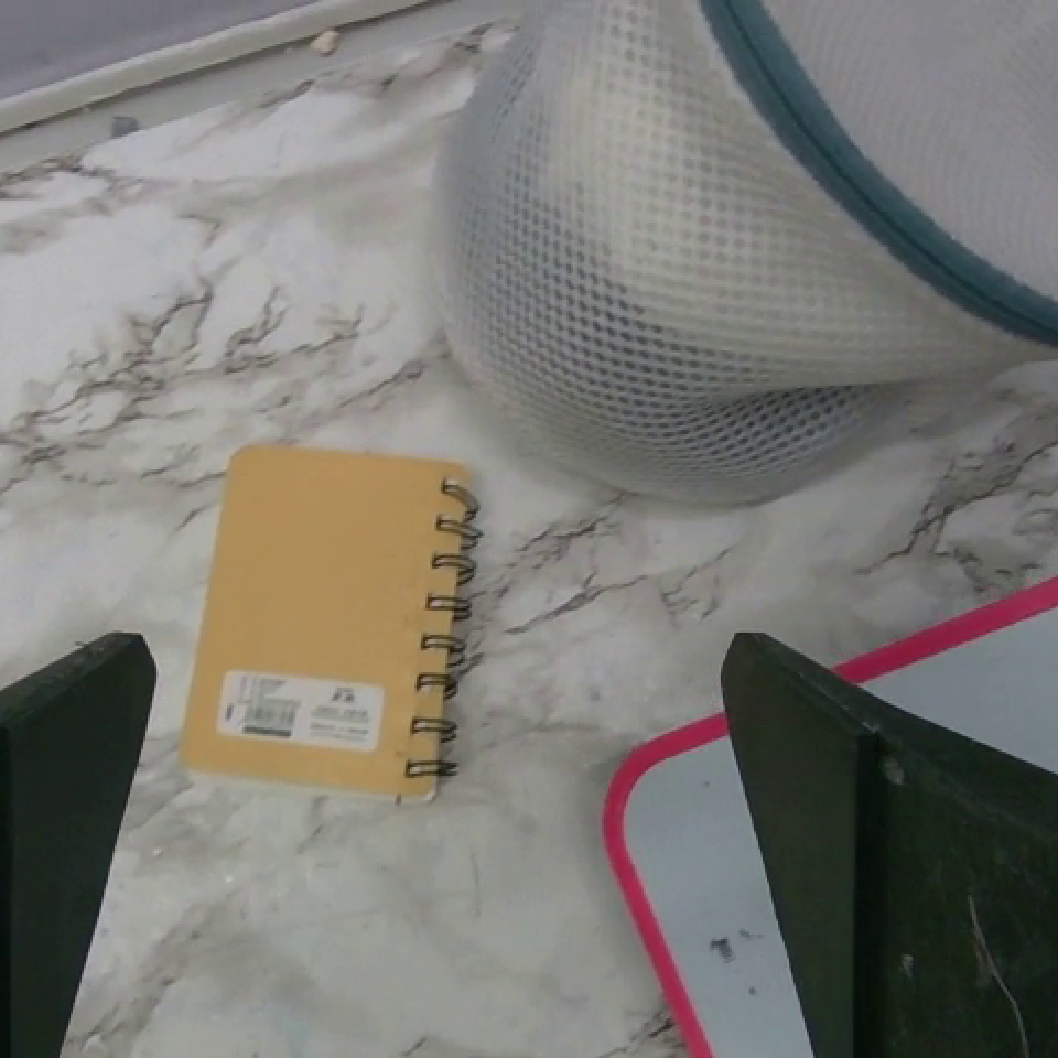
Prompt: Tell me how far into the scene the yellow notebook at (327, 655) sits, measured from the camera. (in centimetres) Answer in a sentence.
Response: In camera coordinates, the yellow notebook at (327, 655) has a depth of 29.6 cm.

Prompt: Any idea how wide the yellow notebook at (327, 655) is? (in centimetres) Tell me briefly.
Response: Edge to edge, the yellow notebook at (327, 655) spans 8.2 cm.

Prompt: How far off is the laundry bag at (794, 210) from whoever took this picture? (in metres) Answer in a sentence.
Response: The distance from the camera to the laundry bag at (794, 210) is 0.203 m.

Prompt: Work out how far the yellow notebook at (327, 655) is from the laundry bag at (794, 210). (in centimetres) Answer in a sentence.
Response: The segment joining the yellow notebook at (327, 655) and the laundry bag at (794, 210) has a length of 18.2 cm.

